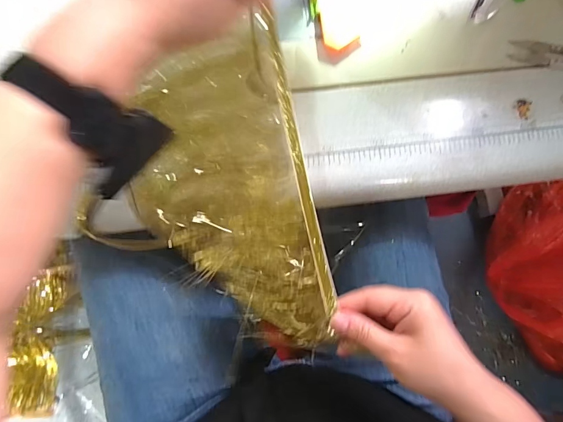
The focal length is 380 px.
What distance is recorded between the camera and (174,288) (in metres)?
0.482

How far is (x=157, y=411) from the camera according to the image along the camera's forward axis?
454mm

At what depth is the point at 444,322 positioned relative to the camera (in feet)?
0.942

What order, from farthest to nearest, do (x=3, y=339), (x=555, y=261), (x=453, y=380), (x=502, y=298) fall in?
(x=502, y=298)
(x=555, y=261)
(x=453, y=380)
(x=3, y=339)

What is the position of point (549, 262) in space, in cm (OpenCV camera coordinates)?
(55.9, 10.7, 76.3)

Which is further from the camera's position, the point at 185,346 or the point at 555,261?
the point at 555,261

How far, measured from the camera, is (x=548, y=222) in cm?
85.2

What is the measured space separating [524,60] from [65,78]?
409 millimetres

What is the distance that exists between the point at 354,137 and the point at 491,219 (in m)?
0.830

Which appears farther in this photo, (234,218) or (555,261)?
(555,261)

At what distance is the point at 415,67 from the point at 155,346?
42.3 cm

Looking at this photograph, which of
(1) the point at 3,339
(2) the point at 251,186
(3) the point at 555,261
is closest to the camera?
(1) the point at 3,339

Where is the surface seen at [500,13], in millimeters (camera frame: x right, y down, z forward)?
(231, -208, 388)

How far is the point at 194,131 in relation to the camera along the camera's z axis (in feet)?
1.212

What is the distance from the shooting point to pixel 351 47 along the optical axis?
0.387 meters

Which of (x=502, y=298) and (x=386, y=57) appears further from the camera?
(x=502, y=298)

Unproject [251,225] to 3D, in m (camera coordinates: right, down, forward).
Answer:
(-0.028, 0.014, 0.371)

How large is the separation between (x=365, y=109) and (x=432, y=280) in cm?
23.1

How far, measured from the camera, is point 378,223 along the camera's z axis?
1.511 ft

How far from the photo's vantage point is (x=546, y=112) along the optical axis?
372 mm

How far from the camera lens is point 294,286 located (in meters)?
0.339

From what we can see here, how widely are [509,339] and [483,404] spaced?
0.935 metres

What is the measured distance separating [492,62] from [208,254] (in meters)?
0.360
